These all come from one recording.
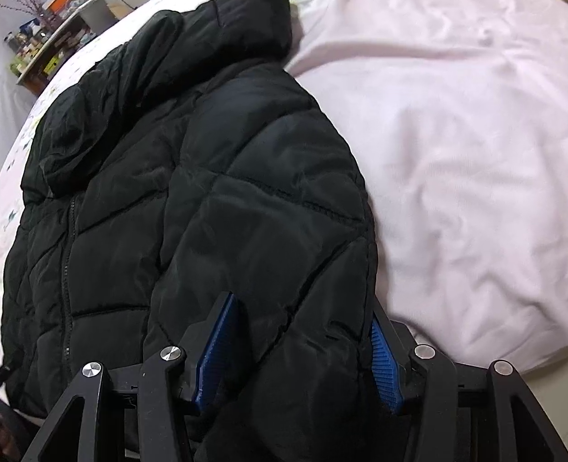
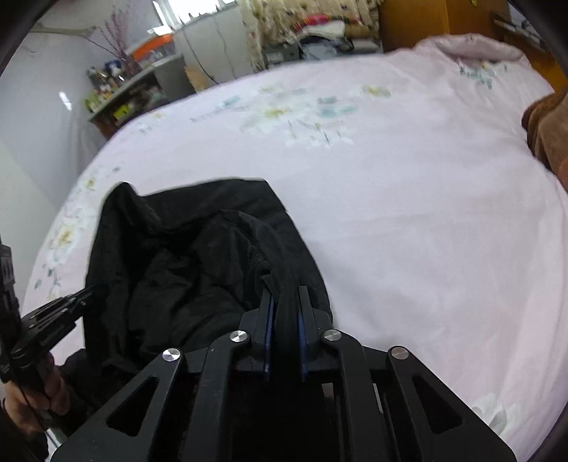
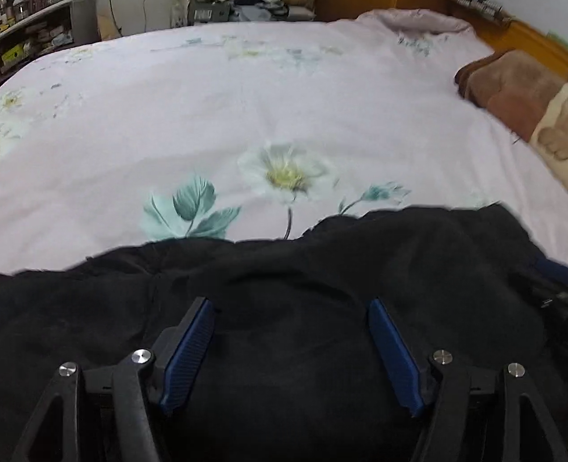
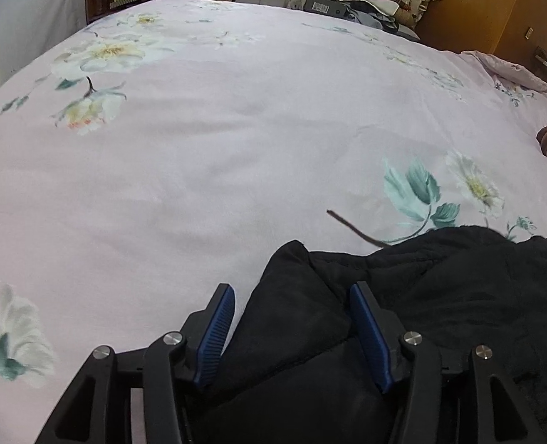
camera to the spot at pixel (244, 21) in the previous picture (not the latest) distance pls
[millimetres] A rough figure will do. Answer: 1088
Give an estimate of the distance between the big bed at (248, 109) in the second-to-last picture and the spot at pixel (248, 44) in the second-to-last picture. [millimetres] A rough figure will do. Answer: 365
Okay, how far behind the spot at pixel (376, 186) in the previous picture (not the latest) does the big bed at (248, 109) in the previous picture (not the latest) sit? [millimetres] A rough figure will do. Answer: 65
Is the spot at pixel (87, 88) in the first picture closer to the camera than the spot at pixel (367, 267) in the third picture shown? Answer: no
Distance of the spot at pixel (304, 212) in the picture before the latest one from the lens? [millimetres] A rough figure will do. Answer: 264
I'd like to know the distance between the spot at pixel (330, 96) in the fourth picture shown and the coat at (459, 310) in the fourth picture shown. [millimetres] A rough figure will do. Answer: 255
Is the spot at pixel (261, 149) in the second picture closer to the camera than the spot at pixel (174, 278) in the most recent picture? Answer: no
